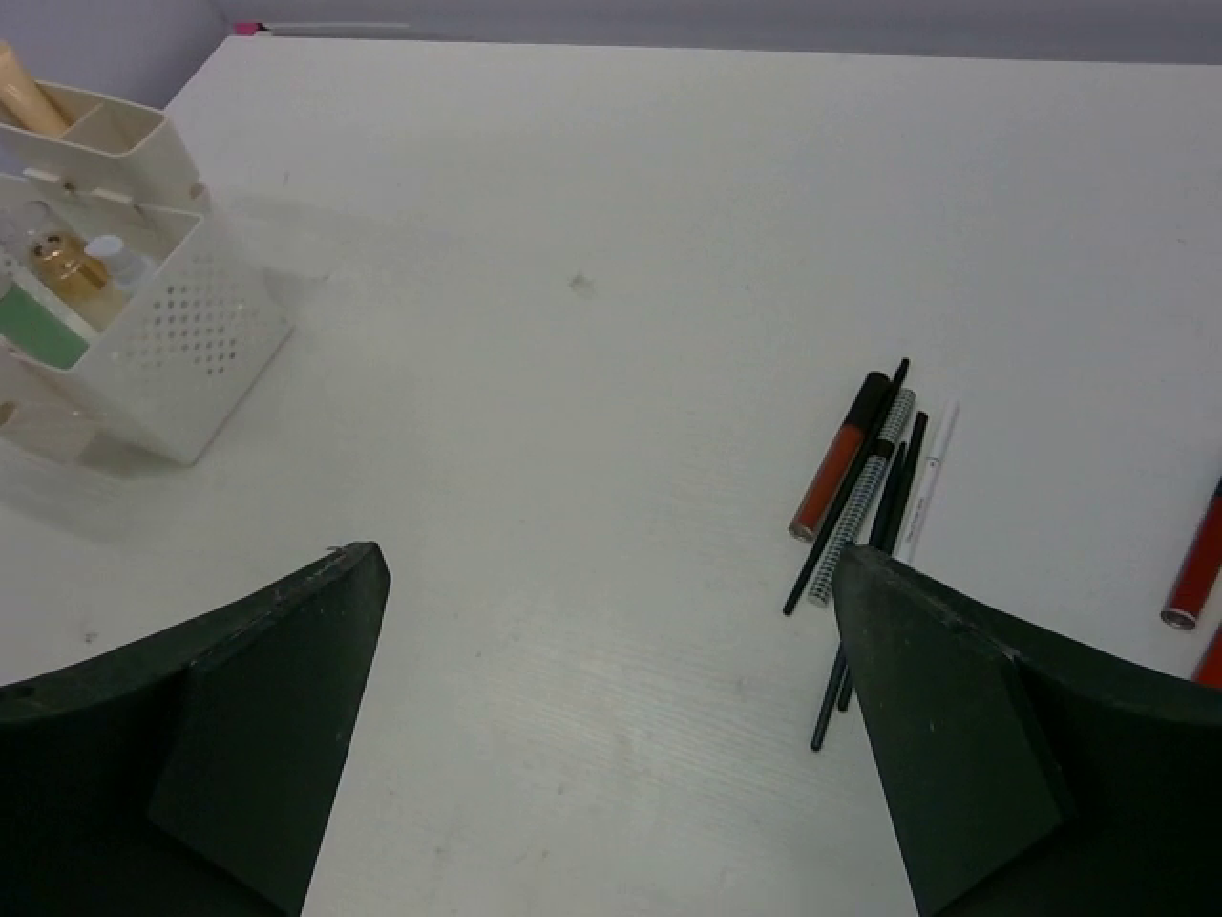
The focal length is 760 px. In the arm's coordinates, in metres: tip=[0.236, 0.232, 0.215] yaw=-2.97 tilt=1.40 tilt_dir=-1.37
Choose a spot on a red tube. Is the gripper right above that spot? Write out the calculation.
Red tube: at (835, 461)
Where the gripper would land: (699, 753)
Error right in the picture ≈ 0.078 m
Error up in the picture ≈ 0.136 m
Picture right, in the arm's axes = (cos(yaw), sin(yaw)) = (cos(-2.97), sin(-2.97)) = (-0.985, -0.171)
Picture up, in the arm's axes = (-sin(yaw), cos(yaw)) = (0.171, -0.985)
Move = error right · picture right + error up · picture up = 0.078 · (-0.985, -0.171) + 0.136 · (0.171, -0.985) = (-0.054, -0.147) m
Goal = tip + move = (0.236, 0.232) + (-0.054, -0.147) = (0.182, 0.085) m
Distance to move = √((-0.054)² + (-0.147)²) = 0.157 m
Lined up (within 0.02 m)? 0.157 ≥ 0.02, so no
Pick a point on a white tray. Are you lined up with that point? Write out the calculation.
White tray: at (193, 352)
Where the gripper would land: (699, 753)
Error right in the picture ≈ -0.281 m
Error up in the picture ≈ 0.224 m
Picture right, in the arm's axes = (cos(yaw), sin(yaw)) = (cos(-2.97), sin(-2.97)) = (-0.985, -0.171)
Picture up, in the arm's axes = (-sin(yaw), cos(yaw)) = (0.171, -0.985)
Move = error right · picture right + error up · picture up = -0.281 · (-0.985, -0.171) + 0.224 · (0.171, -0.985) = (0.315, -0.173) m
Goal = tip + move = (0.236, 0.232) + (0.315, -0.173) = (0.551, 0.059) m
Distance to move = √(0.315² + (-0.173)²) = 0.359 m
Lined up (within 0.02 m)? 0.359 ≥ 0.02, so no
